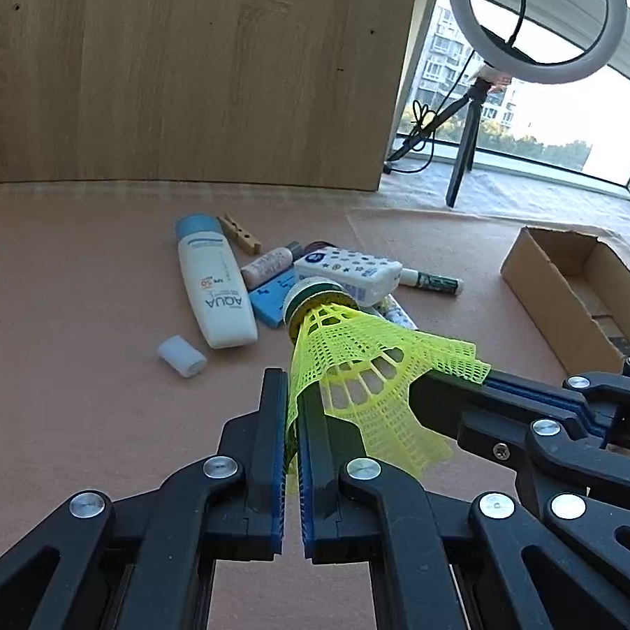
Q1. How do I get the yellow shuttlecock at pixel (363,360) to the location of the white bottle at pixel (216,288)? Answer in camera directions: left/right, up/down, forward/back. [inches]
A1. Left: 3.0 in, up: 0.4 in, forward: 7.9 in.

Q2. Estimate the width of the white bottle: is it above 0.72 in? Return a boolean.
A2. True

